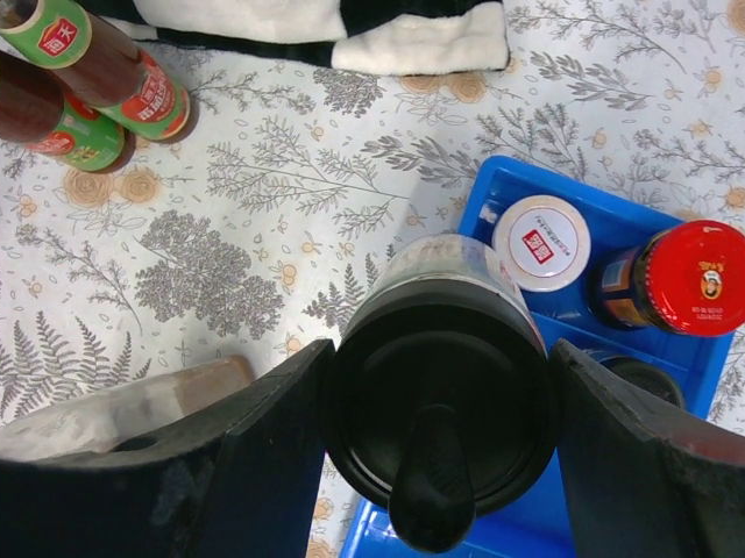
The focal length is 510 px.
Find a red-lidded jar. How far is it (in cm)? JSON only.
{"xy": [680, 284], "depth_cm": 27.8}
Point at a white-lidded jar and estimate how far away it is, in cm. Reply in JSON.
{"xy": [539, 243], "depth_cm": 31.5}
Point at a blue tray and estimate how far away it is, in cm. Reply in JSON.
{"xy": [523, 531], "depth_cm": 39.2}
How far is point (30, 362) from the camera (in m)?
0.398
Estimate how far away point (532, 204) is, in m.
0.316
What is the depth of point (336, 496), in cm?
40.3
